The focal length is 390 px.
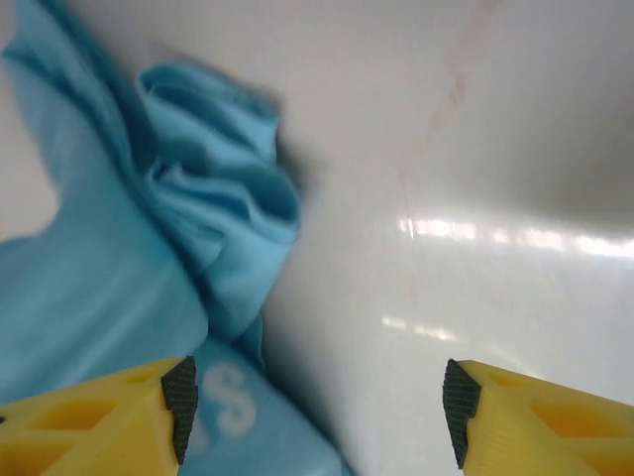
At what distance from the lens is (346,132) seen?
12.1 cm

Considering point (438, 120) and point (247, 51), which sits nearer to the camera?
point (438, 120)

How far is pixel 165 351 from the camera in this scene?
0.557 feet

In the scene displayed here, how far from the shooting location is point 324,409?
23.8 centimetres

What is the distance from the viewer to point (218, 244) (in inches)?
6.11

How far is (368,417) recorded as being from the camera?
0.707ft

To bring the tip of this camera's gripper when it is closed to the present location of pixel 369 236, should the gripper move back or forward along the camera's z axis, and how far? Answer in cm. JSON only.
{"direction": "forward", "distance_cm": 4.5}

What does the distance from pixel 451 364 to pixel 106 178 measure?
0.15 meters

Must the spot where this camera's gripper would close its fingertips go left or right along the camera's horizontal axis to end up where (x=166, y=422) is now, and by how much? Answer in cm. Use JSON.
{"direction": "left", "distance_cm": 3.1}

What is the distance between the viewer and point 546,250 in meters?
0.11

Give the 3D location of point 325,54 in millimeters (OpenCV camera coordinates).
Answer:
(3, -52, 110)

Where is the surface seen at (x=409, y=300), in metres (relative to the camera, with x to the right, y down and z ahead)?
(0.035, 0.024, 0.146)

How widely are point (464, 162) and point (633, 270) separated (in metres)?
0.05

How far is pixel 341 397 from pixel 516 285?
0.13 metres

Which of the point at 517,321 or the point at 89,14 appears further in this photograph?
the point at 89,14

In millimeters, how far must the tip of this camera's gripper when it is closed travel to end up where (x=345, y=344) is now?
94

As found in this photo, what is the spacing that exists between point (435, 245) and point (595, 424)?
0.07 m

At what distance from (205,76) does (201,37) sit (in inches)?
0.49

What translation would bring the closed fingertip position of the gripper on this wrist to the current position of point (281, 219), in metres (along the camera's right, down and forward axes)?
(-0.013, -0.040, 0.044)

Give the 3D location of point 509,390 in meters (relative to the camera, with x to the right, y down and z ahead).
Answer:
(0.037, 0.029, 0.073)

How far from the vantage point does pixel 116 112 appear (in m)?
0.16

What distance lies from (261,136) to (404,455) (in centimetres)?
19.1

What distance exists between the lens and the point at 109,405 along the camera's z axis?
70 millimetres

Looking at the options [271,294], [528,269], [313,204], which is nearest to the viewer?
[528,269]

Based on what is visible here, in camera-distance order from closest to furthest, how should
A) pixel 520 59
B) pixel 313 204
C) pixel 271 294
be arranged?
1. pixel 520 59
2. pixel 313 204
3. pixel 271 294

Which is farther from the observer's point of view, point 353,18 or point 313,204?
point 313,204

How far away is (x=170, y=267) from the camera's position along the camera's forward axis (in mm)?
170
